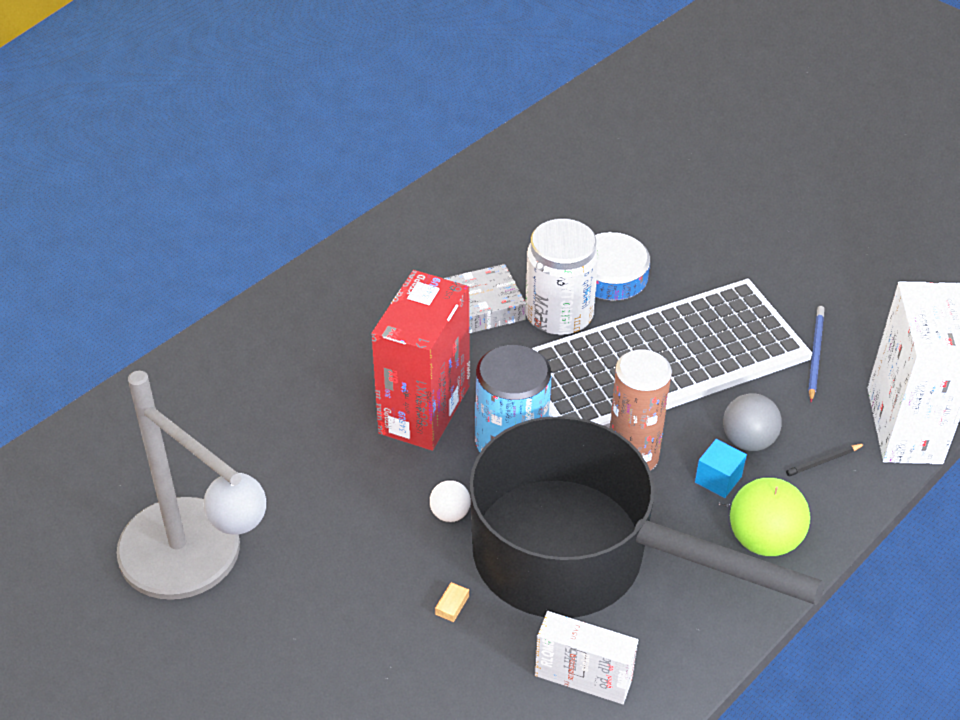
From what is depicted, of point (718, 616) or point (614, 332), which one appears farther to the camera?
point (614, 332)

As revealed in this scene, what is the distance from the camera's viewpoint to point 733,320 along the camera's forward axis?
5.190ft

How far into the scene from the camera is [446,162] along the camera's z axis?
1802 millimetres

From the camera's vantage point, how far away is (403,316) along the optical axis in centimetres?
139.5

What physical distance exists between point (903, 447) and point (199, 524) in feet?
2.314

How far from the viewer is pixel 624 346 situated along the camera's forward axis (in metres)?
1.553

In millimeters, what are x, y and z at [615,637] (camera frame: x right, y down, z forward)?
(117, 240, 1237)

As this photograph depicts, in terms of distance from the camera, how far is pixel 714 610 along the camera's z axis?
1336 millimetres

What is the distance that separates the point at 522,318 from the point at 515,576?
15.30 inches

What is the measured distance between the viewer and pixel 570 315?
1.562 metres

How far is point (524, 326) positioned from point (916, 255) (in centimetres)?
48.0

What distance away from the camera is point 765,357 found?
1542 mm

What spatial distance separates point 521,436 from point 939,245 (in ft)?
2.073

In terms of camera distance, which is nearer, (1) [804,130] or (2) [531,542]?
(2) [531,542]

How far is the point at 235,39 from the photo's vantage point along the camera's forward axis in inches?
143.09

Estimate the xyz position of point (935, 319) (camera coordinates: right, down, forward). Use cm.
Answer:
(44.1, -3.9, 138.5)
